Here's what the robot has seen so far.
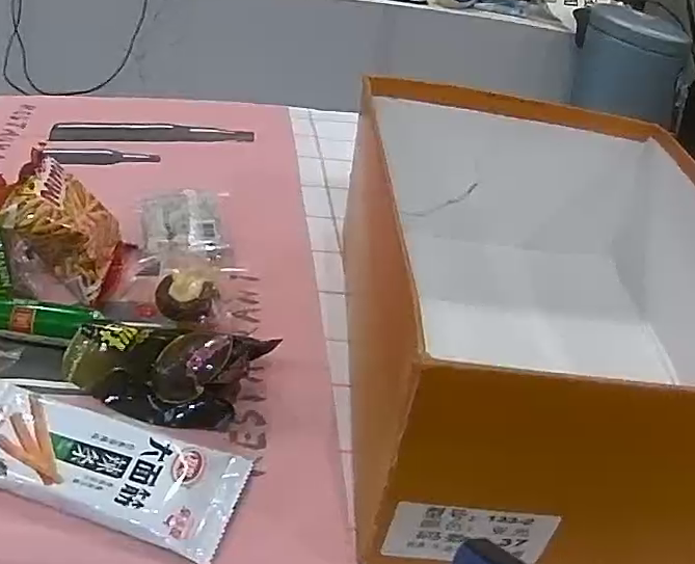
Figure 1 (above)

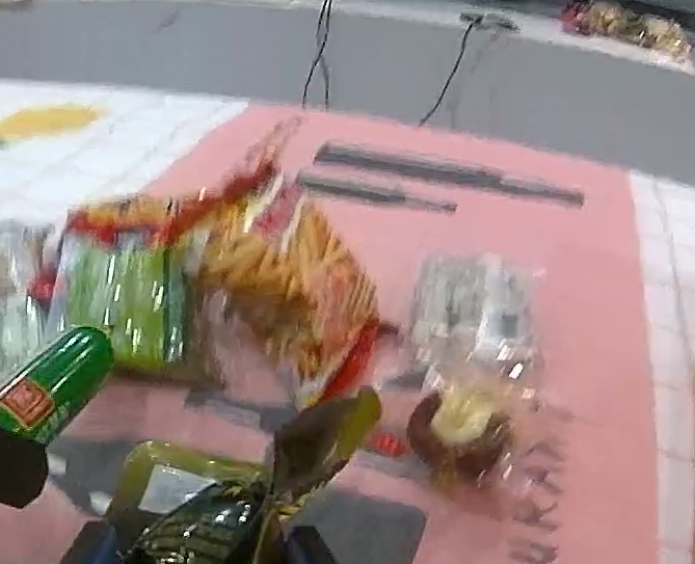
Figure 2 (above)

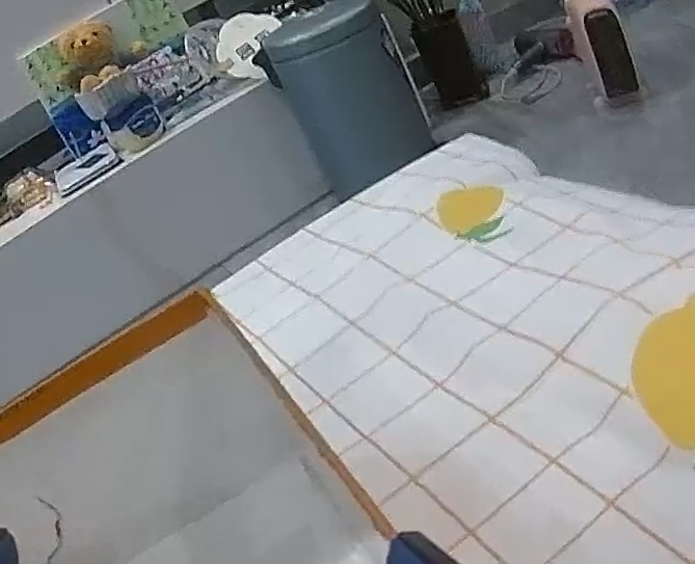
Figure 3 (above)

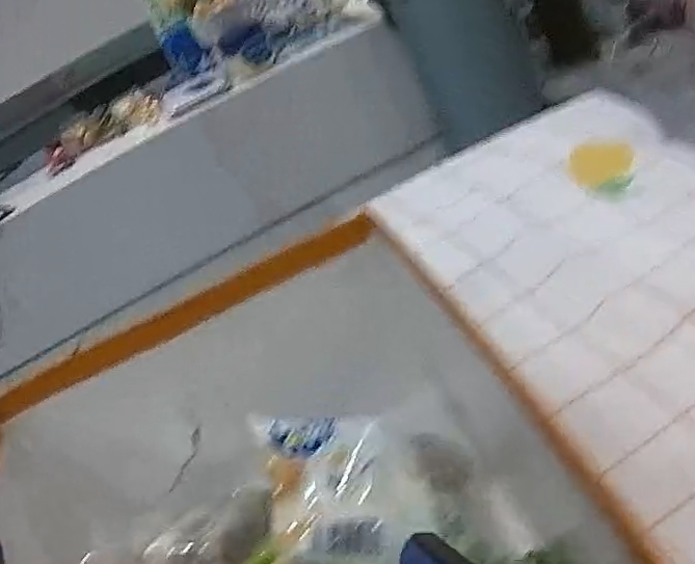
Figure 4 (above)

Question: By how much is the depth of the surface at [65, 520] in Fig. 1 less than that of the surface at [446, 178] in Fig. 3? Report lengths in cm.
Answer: 30.4 centimetres

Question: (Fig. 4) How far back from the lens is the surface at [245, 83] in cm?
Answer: 155.6 centimetres

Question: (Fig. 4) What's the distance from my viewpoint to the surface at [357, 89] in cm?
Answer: 162.2 centimetres

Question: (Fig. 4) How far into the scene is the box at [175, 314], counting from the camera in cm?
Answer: 35.3 centimetres

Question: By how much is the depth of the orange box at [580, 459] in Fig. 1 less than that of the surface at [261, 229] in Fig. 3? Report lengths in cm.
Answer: 141.8 centimetres

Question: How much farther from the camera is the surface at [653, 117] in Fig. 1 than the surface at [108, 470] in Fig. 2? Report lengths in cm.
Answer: 138.0 centimetres

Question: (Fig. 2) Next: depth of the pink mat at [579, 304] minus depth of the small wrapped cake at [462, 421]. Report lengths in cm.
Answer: 13.1 centimetres

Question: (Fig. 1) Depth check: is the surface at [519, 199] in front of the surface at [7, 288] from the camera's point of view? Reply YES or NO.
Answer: NO

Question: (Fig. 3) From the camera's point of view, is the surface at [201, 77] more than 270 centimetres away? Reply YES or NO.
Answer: NO

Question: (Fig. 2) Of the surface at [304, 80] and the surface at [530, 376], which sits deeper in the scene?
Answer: the surface at [304, 80]

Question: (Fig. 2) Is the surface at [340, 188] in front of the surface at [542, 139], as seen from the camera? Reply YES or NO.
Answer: YES

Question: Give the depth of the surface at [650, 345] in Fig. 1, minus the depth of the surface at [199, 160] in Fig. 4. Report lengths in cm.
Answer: -108.5 centimetres

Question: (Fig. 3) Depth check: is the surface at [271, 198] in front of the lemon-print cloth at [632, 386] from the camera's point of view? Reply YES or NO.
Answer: NO

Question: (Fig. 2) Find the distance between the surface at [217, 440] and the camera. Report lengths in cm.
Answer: 26.8 centimetres

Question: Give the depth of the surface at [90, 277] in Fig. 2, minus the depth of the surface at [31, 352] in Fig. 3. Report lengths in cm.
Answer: -125.3 centimetres

